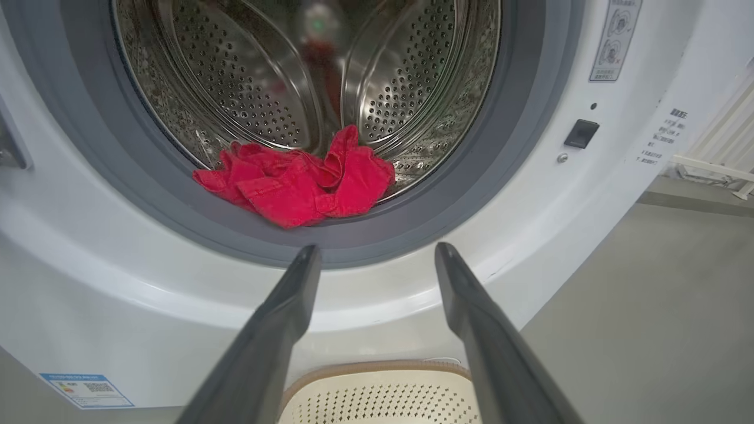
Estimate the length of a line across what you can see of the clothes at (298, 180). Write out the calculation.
Physical size ~ 18.4 cm
Edge pixels: (214, 193), (393, 166)
Size in pixels = sqrt((393 - 214)**2 + (193 - 166)**2) = 181 px
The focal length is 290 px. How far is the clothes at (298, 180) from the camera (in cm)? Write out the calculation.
Distance from the camera = focal length * physical size / size in pixels = 290 * 18.4 / 181 = 29.5 cm
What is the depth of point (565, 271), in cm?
33.1
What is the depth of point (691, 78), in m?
0.195
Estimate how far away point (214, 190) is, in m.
0.260
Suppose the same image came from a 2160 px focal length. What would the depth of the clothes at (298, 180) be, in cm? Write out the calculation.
Distance from the camera = focal length * physical size / size in pixels = 2160 * 18.4 / 181 = 219.6 cm
